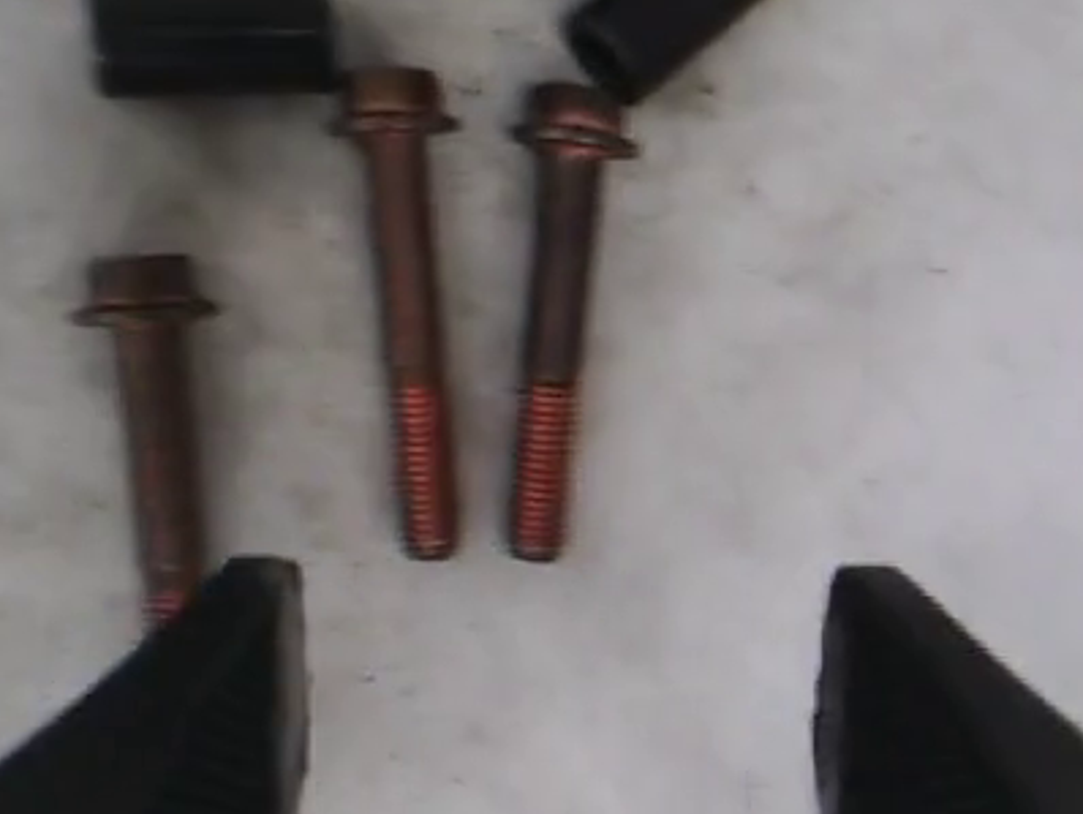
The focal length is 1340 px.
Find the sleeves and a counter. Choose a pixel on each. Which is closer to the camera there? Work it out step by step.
Sleeves: at (210, 34), depth ≈ 19.0 cm
Counter: at (1078, 366), depth ≈ 24.1 cm
Depths: 19.0 < 24.1
Answer: sleeves
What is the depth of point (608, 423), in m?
0.219
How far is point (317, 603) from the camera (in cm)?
20.6
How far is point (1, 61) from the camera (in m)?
0.197
